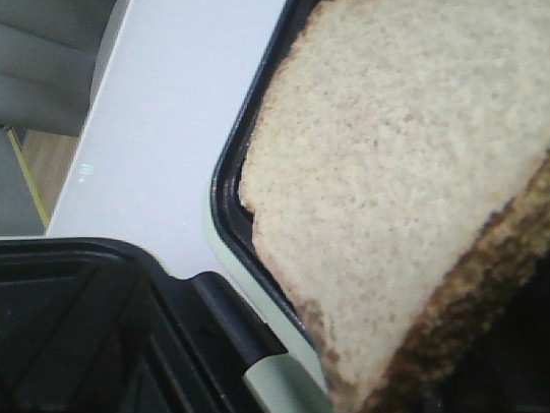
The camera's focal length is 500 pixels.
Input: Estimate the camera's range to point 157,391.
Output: 16.3 centimetres
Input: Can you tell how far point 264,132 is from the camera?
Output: 19.6 centimetres
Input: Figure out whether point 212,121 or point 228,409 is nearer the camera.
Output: point 228,409
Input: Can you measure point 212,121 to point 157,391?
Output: 21.6 centimetres
